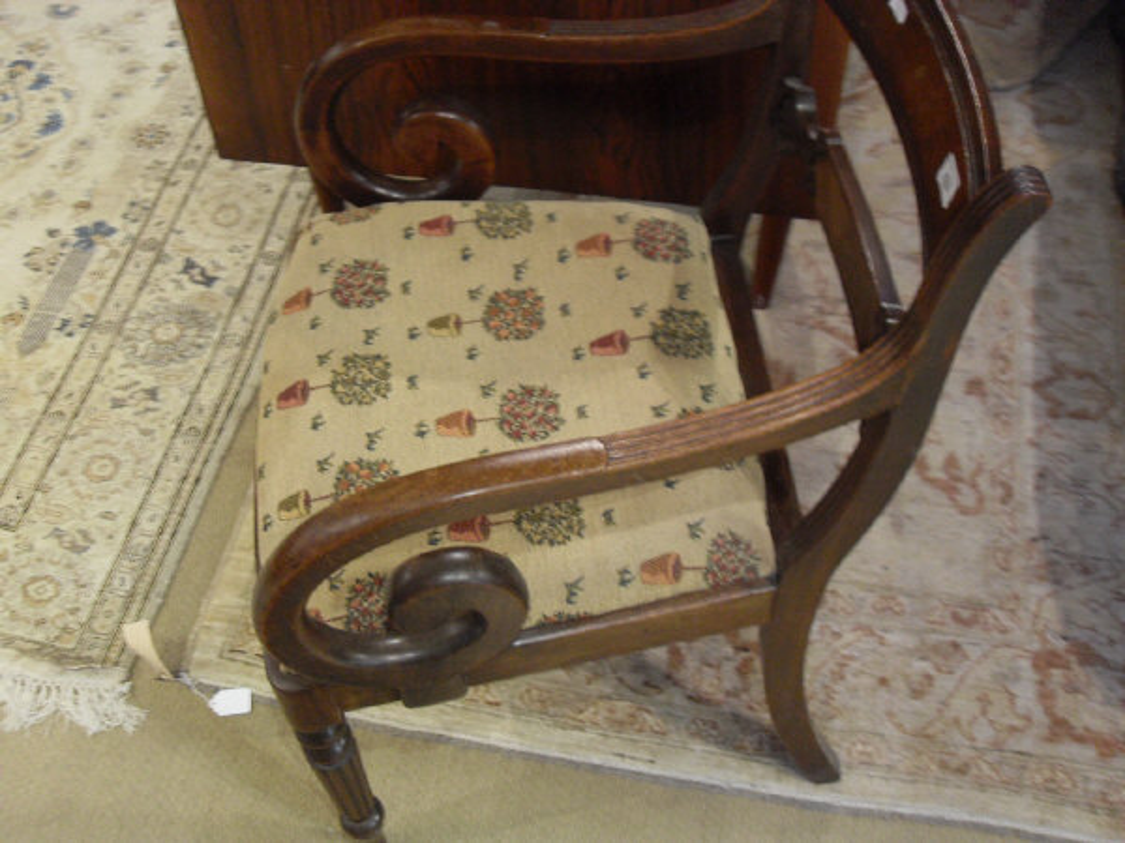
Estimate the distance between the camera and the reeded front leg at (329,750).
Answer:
I'd estimate 147cm.
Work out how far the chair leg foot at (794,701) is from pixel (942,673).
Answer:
My estimate is 28cm.
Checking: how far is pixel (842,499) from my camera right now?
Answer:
133cm.
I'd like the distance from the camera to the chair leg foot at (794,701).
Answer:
About 159cm.
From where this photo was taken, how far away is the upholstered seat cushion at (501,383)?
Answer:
Roughly 147cm.
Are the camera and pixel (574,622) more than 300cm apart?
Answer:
Nope
